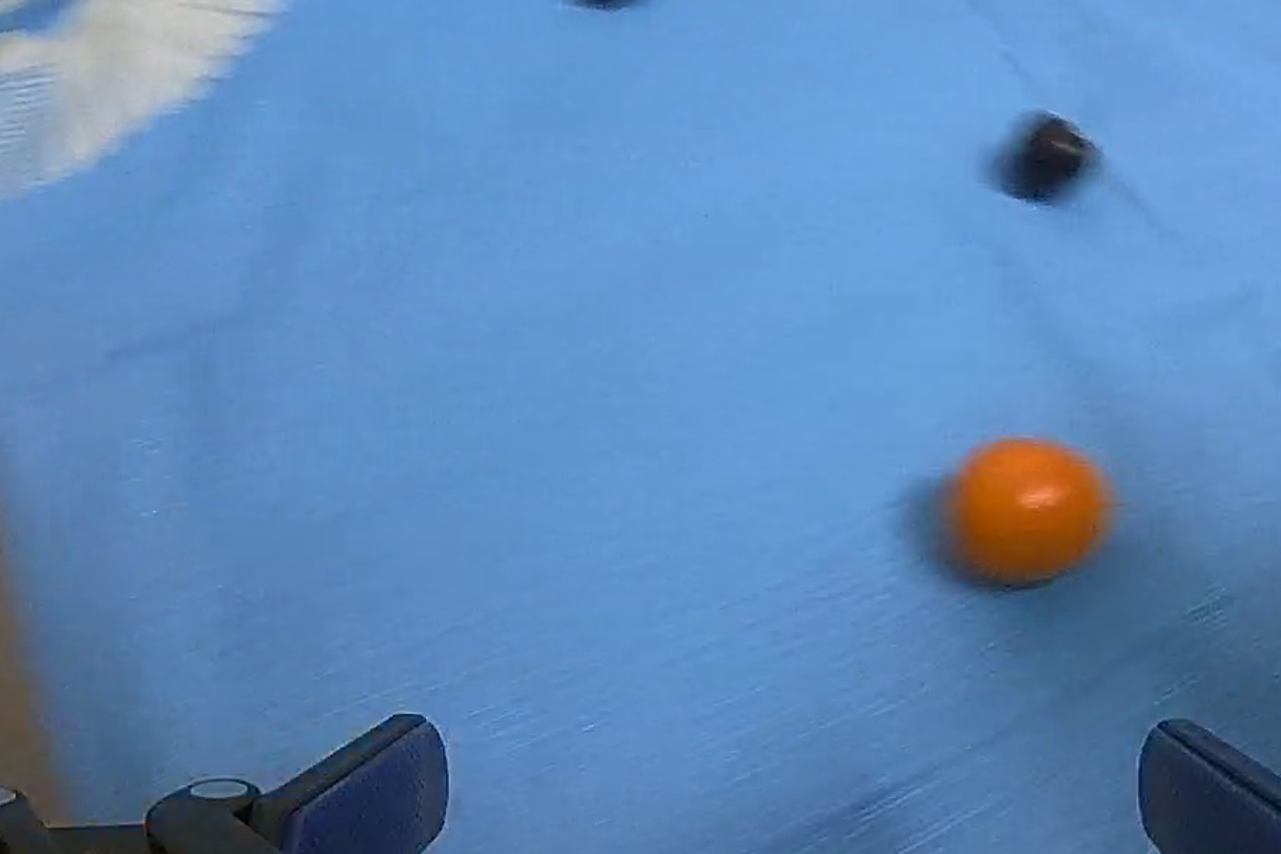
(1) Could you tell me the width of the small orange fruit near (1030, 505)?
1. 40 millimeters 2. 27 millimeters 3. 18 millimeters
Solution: 1
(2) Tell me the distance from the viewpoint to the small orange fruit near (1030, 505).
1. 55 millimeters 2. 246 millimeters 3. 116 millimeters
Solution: 2
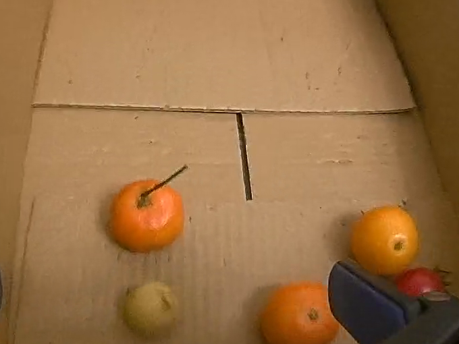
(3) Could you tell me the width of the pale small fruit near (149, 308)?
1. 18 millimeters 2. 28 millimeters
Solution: 2
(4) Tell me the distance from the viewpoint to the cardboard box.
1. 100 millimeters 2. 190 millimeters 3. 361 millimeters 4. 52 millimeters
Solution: 3
